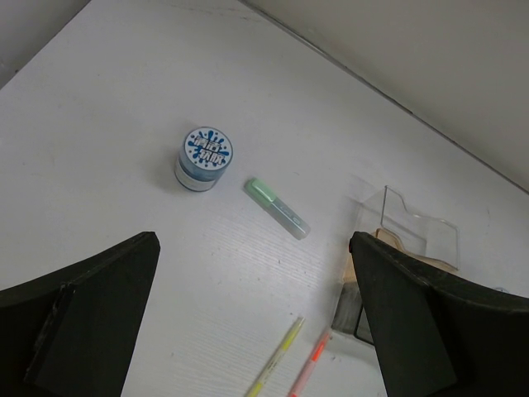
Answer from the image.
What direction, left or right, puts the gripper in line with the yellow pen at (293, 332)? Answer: right
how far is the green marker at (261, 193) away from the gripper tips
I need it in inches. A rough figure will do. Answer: ~13 inches
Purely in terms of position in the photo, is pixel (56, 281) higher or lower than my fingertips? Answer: lower
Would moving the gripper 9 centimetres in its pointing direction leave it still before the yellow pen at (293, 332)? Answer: no
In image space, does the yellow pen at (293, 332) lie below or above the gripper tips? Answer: below
